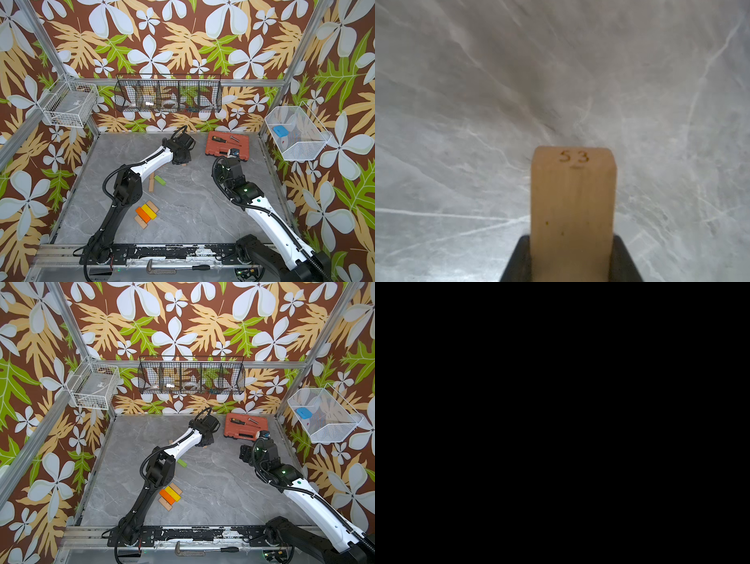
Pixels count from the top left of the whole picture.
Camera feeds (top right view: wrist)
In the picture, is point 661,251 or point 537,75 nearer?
point 537,75

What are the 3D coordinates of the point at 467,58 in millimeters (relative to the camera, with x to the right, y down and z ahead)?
(-53, -43, 146)

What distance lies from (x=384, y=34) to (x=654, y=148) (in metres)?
0.166

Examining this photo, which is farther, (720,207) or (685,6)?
(720,207)

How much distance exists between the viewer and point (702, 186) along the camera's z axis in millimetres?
186

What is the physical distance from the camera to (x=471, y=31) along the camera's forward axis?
0.473 ft

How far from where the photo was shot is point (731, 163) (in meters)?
0.187

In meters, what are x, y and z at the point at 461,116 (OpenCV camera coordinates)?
(-0.056, -0.013, 0.151)

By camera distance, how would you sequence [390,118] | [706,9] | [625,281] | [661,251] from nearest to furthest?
[625,281] < [390,118] < [706,9] < [661,251]

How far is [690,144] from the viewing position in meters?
0.179

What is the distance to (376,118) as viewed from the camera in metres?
0.144

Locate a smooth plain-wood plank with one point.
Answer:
(572,196)

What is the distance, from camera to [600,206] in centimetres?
8.6

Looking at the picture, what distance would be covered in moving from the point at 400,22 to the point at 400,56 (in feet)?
0.055

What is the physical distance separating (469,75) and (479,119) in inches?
0.93

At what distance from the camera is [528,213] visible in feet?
0.550

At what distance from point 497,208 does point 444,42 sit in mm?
91

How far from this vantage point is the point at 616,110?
166 mm
